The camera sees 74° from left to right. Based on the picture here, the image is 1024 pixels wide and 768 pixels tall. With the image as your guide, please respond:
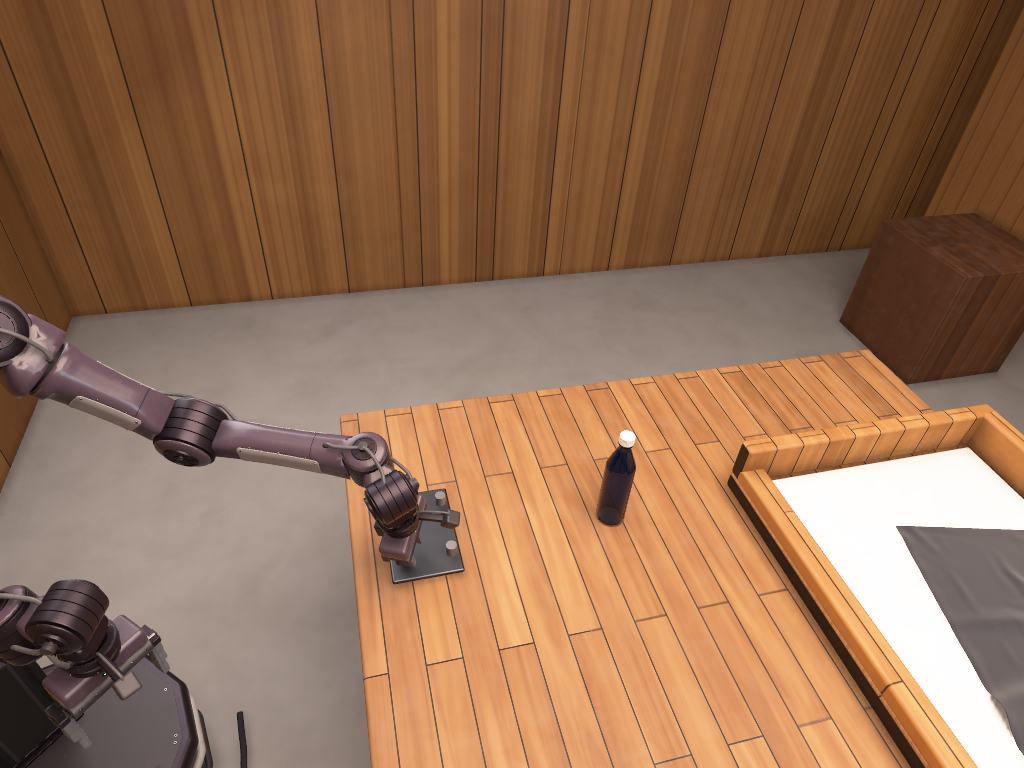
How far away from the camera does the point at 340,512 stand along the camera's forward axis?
7.529 feet

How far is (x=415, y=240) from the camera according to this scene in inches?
127.60

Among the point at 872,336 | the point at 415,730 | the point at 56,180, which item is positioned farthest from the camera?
the point at 872,336

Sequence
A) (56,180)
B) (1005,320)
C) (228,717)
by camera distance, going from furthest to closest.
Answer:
(1005,320) → (56,180) → (228,717)

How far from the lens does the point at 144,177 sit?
2762mm

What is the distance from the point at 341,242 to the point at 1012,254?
9.484 feet

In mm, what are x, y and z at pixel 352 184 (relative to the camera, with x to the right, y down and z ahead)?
(-702, -878, 2994)

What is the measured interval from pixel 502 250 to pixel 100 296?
1844mm

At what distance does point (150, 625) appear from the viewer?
1.947 meters

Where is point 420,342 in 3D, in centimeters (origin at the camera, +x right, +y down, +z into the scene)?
(-41.1, -18.6, 305.3)

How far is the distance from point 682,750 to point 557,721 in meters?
0.188

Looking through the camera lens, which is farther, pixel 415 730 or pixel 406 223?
pixel 406 223

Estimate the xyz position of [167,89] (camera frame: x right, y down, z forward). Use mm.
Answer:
(-1308, -1119, 2584)

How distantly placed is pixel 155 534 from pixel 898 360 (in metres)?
3.049

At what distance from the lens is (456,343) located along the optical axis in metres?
3.062

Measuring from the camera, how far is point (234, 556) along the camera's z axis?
213.9cm

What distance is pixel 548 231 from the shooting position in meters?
3.391

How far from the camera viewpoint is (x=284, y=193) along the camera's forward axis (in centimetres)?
294.4

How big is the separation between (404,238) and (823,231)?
2.351 metres

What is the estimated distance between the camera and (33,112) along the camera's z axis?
99.34 inches

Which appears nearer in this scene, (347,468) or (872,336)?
(347,468)

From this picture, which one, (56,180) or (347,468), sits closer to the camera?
(347,468)

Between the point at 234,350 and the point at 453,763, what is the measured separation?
2.354 metres
